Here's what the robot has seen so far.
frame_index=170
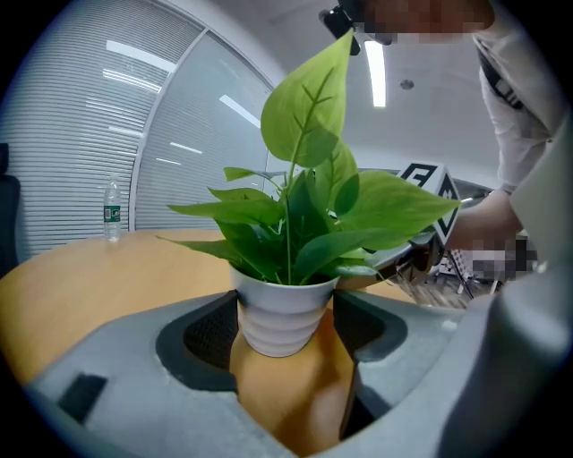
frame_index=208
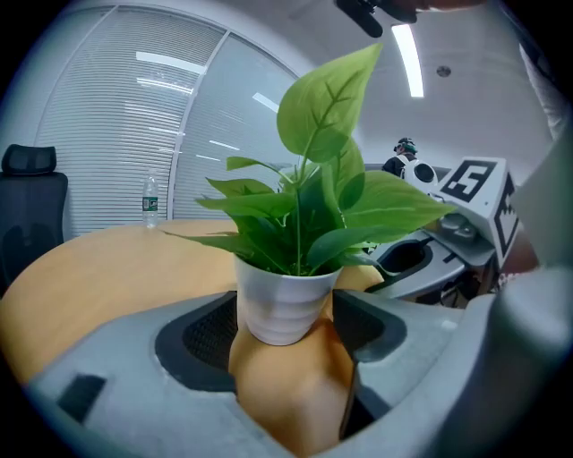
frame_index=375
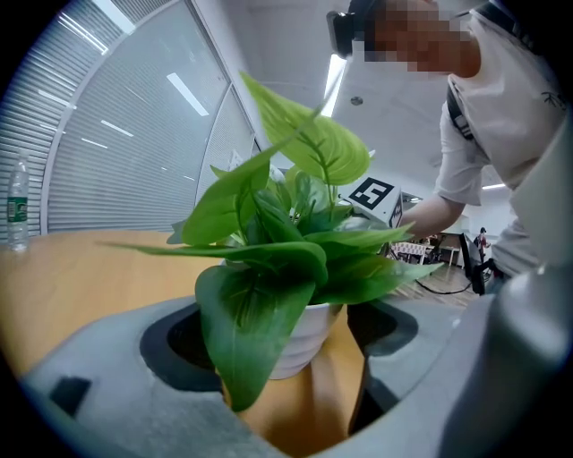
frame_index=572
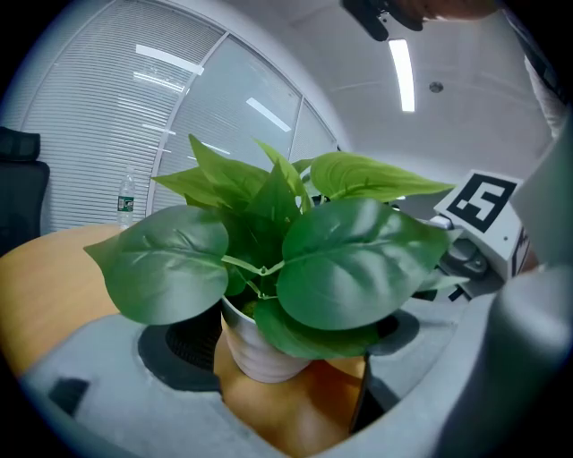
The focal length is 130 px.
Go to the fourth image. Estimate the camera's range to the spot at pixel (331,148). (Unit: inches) 80.8 in
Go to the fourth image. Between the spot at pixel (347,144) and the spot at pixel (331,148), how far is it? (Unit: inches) 35.4 in
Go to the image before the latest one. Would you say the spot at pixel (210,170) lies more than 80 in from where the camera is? nope
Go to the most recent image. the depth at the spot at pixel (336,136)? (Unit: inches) 82.2 in
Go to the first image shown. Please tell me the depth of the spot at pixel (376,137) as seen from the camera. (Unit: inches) 97.9 in
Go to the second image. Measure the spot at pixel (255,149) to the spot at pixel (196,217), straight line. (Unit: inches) 27.2 in
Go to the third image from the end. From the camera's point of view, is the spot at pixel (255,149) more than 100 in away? nope
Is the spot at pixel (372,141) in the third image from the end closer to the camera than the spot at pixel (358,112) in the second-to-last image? nope
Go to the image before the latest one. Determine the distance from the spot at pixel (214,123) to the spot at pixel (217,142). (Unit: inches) 7.9 in
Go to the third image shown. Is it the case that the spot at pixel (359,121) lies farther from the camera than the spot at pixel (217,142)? yep
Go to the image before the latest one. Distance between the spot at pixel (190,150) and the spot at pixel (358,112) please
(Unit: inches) 112.4 in
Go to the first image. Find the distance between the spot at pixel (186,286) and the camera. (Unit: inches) 7.9 in
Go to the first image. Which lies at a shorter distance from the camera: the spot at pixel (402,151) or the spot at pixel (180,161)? the spot at pixel (180,161)
